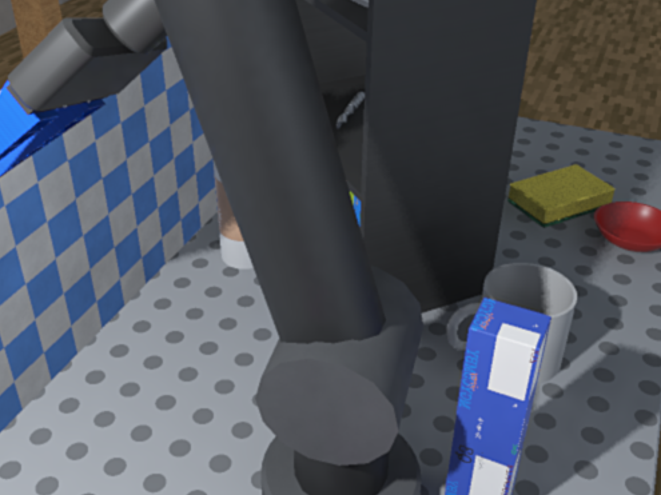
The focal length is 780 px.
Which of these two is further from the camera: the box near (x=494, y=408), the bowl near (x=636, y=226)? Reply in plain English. Between the box near (x=494, y=408) and the bowl near (x=636, y=226), the one lying at greater depth is the bowl.
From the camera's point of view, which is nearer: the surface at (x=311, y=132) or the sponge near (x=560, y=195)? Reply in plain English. For the surface at (x=311, y=132) versus the sponge near (x=560, y=195), closer to the camera is the surface at (x=311, y=132).
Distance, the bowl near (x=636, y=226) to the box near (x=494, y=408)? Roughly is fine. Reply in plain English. The segment joining the bowl near (x=636, y=226) and the box near (x=494, y=408) has a length of 0.51 m.
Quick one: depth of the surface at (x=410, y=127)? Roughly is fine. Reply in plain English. The depth of the surface at (x=410, y=127) is 0.71 m.
